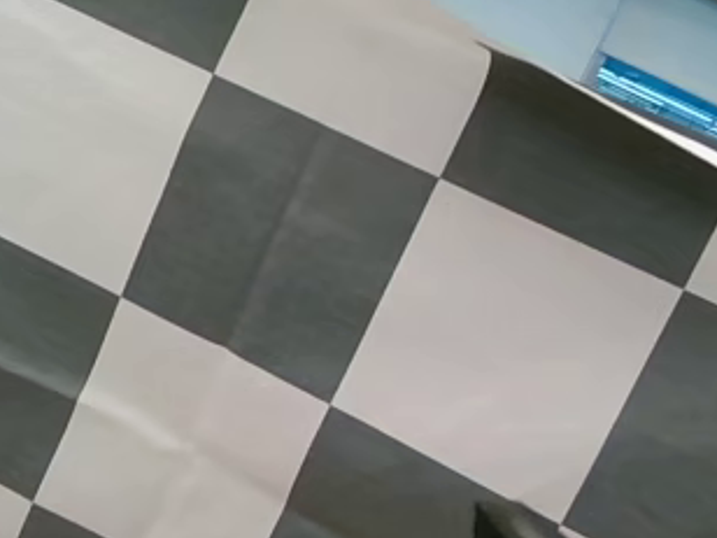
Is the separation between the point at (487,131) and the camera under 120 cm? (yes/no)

yes

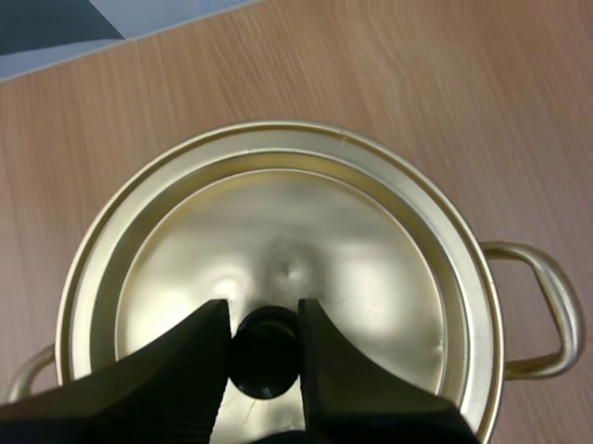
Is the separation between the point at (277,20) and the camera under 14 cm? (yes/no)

no

